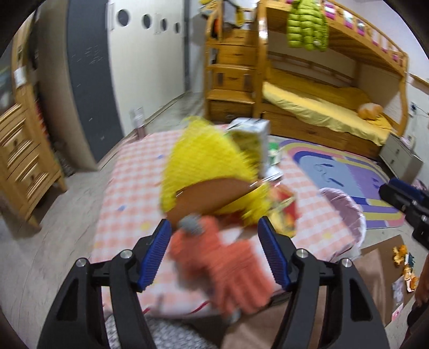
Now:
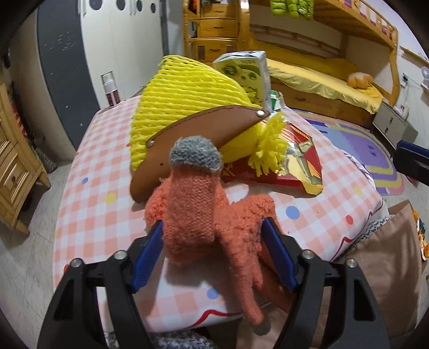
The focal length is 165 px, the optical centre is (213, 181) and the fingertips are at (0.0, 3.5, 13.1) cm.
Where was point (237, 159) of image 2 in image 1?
[235, 211]
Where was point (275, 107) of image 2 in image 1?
[273, 162]
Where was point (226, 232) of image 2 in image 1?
[216, 265]
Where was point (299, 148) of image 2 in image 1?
[281, 204]
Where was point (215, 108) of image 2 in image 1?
[221, 178]
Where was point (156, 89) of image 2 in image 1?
[182, 153]
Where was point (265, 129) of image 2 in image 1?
[254, 196]
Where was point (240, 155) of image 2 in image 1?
[237, 209]
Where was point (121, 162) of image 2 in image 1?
[152, 199]
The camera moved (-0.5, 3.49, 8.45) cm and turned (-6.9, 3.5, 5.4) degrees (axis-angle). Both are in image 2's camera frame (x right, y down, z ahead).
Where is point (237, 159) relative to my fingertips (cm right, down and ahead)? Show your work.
Match in image 1: (235, 211)
Lens distortion: small
Without the rotation = (235, 211) rotated by (6.9, -3.5, -5.4) degrees = (226, 189)
Parallax in y = 189 - 159 = 30 px
Pixels from centre = 189 - 181 = 8 px
Depth = (focal length × move down - pixels from centre × move ahead) / parallax = (165 × 3.49 - 8 × 8.45) / 30 = (575.85 - 67.6) / 30 = 508.25 / 30 = 16.9 cm
Right of the camera = (x - centre x) × depth / focal length = (237 - 213) × 16.9 / 165 = 2.5 cm
Down from the camera = (y - centre y) × depth / focal length = (159 - 181) × 16.9 / 165 = -2.3 cm
From the fingertips = (right, down, depth) - fingertips = (2.5, -2.3, 16.9) - (0.0, 3.5, 13.1) = (2.5, -5.8, 3.8) cm
Between the fingers? no
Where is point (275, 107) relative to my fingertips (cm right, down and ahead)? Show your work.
Match in image 1: (273, 162)
Lens distortion: too large to triangulate
Estimated depth ≈ 24.8 cm
Right of the camera ≈ 10.5 cm
Down from the camera ≈ -12.6 cm
From the fingertips = (right, down, depth) - fingertips = (10.5, -12.6, 24.8) - (0.0, 3.5, 13.1) = (10.5, -16.1, 11.7) cm
Between the fingers? no
